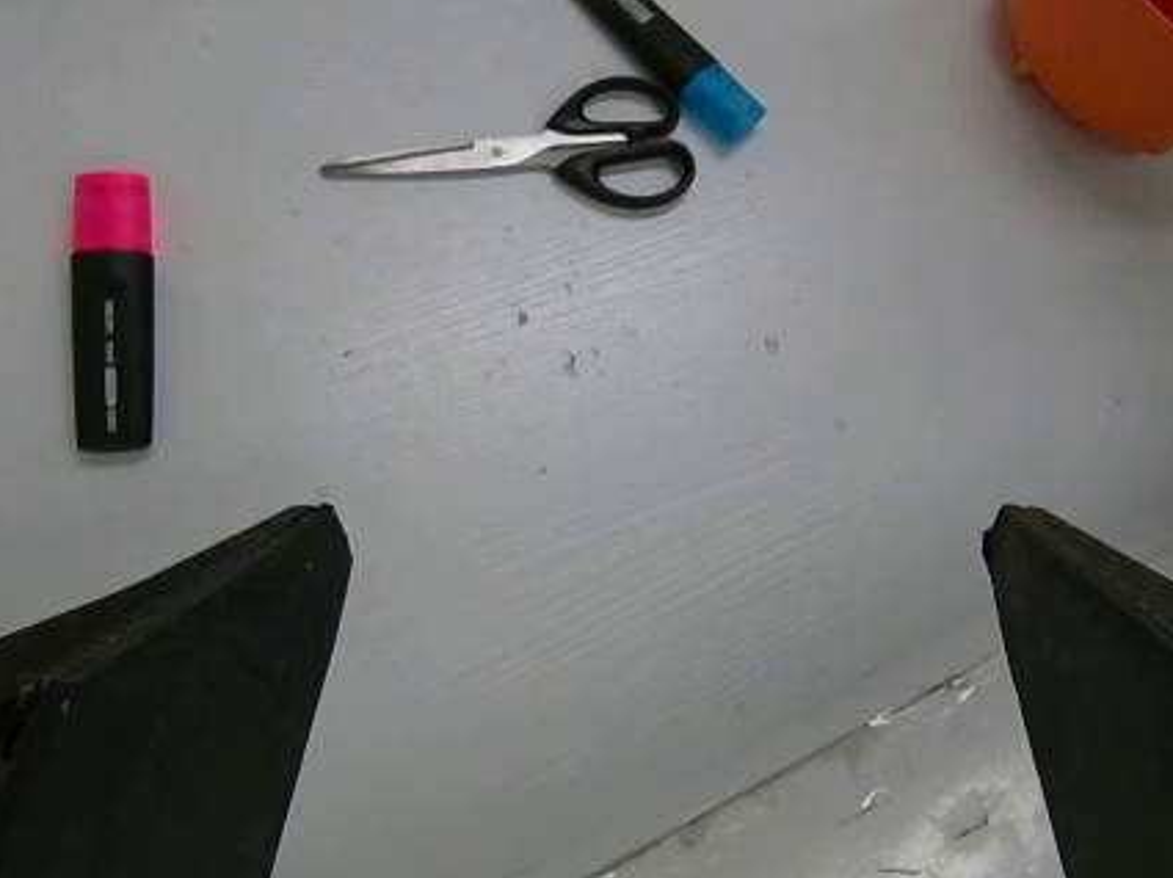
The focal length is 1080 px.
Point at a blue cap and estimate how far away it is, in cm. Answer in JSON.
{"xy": [716, 103], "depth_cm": 48.4}
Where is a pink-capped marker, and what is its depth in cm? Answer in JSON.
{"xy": [114, 216], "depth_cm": 39.1}
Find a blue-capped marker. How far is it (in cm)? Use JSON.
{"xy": [649, 34], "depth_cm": 48.6}
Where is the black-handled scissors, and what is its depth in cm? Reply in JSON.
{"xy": [580, 144], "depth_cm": 46.9}
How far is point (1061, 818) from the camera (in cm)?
12.5
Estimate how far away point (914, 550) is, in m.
0.461
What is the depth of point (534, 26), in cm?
48.5
